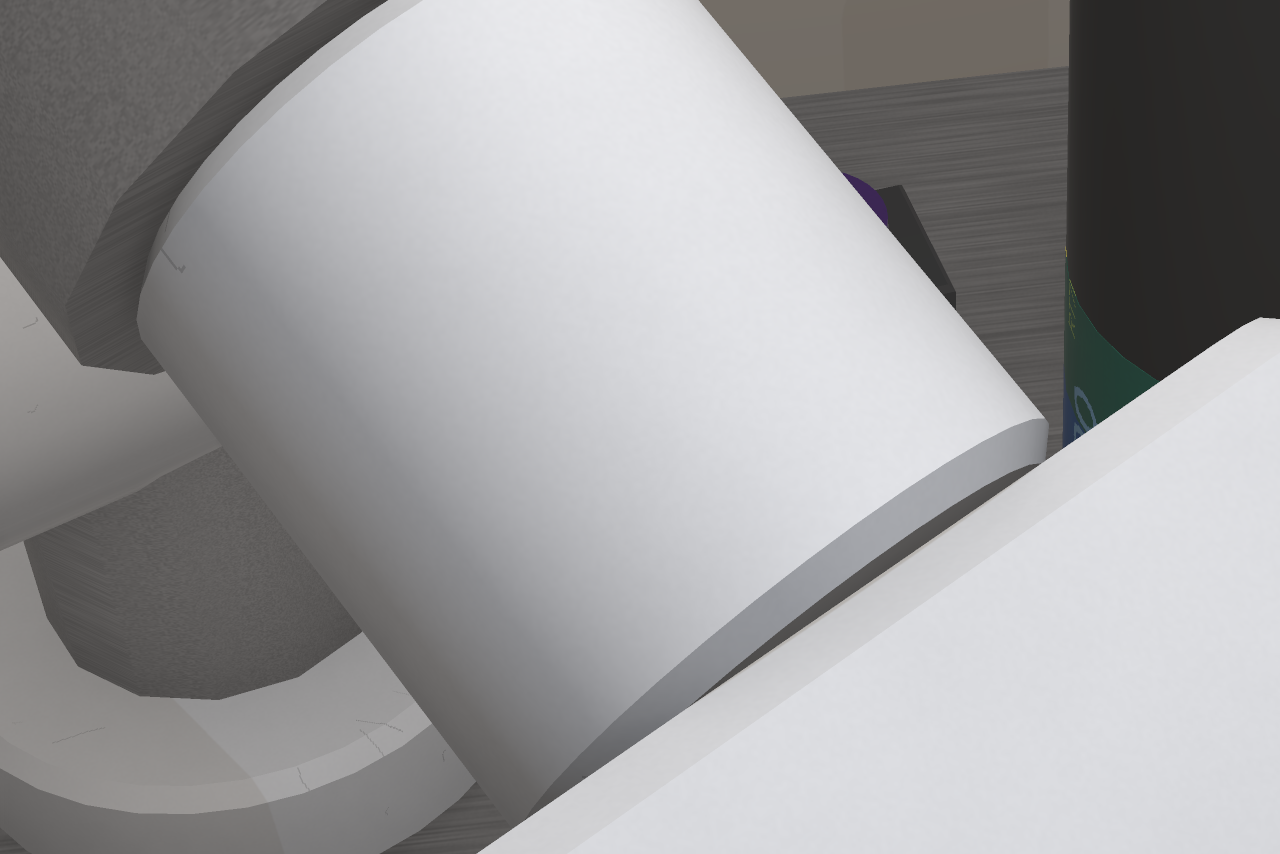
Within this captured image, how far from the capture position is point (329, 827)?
2.081ft

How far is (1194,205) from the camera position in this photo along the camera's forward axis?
0.481 m

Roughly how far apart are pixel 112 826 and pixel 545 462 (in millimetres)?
382

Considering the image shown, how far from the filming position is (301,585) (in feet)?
2.066

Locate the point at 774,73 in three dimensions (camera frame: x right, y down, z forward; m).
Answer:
(0.044, -0.116, 1.010)

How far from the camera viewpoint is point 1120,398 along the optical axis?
523 mm

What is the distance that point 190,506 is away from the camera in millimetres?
604

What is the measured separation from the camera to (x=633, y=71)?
0.921 ft

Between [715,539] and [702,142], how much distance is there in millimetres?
38

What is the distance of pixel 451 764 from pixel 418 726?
17 millimetres

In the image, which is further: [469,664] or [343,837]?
[343,837]

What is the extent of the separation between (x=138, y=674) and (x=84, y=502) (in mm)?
65

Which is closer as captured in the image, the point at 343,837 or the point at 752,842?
the point at 752,842

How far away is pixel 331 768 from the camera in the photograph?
626 mm

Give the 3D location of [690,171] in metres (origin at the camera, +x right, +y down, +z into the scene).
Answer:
(0.005, -0.023, 0.277)

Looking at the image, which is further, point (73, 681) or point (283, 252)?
point (73, 681)

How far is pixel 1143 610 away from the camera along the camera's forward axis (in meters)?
0.280

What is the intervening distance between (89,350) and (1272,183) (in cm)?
22.6

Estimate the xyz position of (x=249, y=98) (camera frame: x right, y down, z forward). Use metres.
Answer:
(-0.035, -0.030, 0.279)

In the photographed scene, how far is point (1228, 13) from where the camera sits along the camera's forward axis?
454mm
